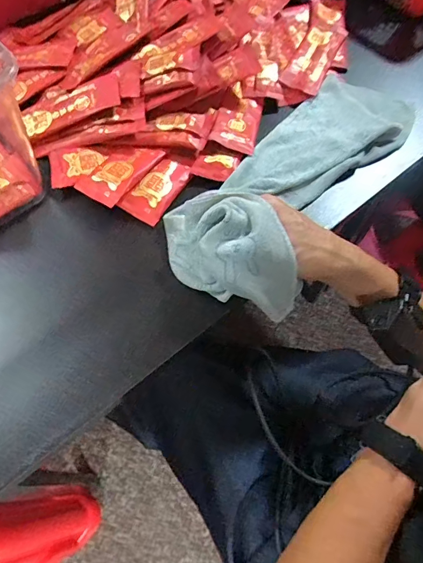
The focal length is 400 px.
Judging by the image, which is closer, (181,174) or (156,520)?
(181,174)

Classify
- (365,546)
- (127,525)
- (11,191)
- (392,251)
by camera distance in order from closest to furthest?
(365,546) < (11,191) < (127,525) < (392,251)

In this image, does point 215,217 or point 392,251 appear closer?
point 215,217

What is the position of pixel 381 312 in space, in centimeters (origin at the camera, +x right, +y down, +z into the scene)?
(14.2, 2.5, 33.2)

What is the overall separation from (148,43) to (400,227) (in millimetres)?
893

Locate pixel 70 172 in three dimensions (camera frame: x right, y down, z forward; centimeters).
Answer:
(-14.2, -11.0, 40.4)

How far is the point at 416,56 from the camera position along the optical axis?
1.795 feet

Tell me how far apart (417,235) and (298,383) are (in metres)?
0.817

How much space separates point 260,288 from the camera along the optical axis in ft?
1.094

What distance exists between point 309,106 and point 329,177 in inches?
4.41

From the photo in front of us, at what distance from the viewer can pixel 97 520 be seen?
0.903 meters

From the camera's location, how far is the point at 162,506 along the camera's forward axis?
91.6cm

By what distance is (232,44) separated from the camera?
46.1 centimetres

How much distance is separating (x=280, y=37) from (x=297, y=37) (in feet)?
0.079

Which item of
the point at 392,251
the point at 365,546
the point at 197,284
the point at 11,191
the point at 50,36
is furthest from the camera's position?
the point at 392,251

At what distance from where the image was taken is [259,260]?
319mm

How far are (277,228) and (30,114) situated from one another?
0.299 meters

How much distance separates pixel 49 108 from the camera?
16.70 inches

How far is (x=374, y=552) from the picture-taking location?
0.274 meters

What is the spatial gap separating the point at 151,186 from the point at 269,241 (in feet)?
0.492

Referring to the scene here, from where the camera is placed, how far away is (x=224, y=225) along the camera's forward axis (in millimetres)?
309

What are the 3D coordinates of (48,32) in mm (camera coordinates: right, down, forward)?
(-195, -299, 479)

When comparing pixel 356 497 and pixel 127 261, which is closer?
pixel 356 497
